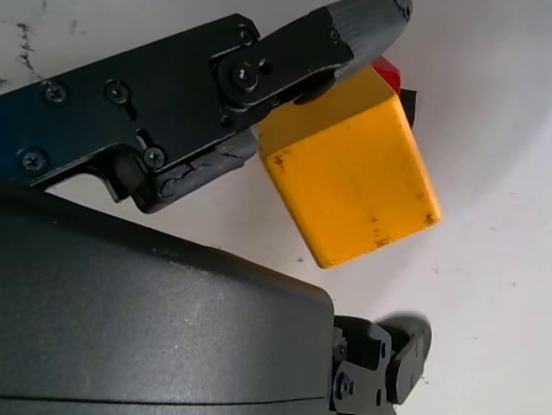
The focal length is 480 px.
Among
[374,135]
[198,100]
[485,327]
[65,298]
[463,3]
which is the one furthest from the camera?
[485,327]

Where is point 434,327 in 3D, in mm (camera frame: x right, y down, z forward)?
(102, 76, 310)

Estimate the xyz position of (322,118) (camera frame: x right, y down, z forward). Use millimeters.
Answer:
(14, -28, 148)

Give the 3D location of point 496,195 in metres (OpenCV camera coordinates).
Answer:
(0.123, -0.007, 0.265)

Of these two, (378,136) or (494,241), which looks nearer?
(378,136)

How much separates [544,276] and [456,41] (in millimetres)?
160

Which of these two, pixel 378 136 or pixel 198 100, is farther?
pixel 378 136

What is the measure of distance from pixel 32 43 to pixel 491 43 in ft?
0.716

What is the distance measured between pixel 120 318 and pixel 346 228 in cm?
11.0

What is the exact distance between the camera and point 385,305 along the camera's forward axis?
30.2 cm

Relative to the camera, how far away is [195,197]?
263mm

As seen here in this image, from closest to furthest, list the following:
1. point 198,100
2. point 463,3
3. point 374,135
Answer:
point 198,100, point 374,135, point 463,3

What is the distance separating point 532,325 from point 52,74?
0.318 metres

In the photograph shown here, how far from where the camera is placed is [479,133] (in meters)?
0.246

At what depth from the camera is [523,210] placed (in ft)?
0.883

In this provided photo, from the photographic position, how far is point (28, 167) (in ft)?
0.243

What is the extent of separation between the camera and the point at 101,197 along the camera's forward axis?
0.818 ft

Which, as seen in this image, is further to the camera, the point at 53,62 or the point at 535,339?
the point at 535,339

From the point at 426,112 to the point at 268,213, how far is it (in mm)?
100

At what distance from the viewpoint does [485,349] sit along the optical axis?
31.9 centimetres

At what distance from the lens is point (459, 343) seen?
0.317m

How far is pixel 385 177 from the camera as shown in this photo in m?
0.154
